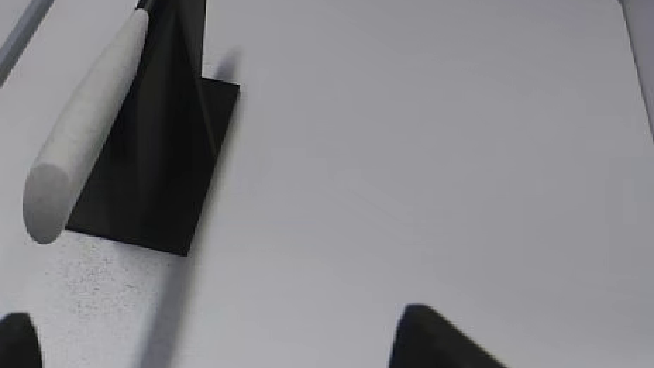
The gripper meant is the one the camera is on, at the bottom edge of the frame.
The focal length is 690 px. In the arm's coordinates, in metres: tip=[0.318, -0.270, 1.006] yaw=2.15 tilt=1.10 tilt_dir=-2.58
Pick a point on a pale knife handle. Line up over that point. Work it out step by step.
Pale knife handle: at (61, 169)
Spot straight below the gripper: below the image
Offset right in the image ≈ -0.054 m
Offset up in the image ≈ 0.117 m
Image right, in the arm's axes = (cos(yaw), sin(yaw)) = (cos(2.15), sin(2.15)) = (-0.547, 0.837)
Image up, in the arm's axes = (-sin(yaw), cos(yaw)) = (-0.837, -0.547)
Move = offset right × image right + offset up × image up = -0.054 × (-0.547, 0.837) + 0.117 × (-0.837, -0.547) = (-0.068, -0.109) m
New position = tip + move = (0.318, -0.270) + (-0.068, -0.109) = (0.250, -0.379) m
Length of the move = √((-0.068)² + (-0.109)²) = 0.128 m
Lined up already (within 0.02 m)? 0.128 ≥ 0.02, so no
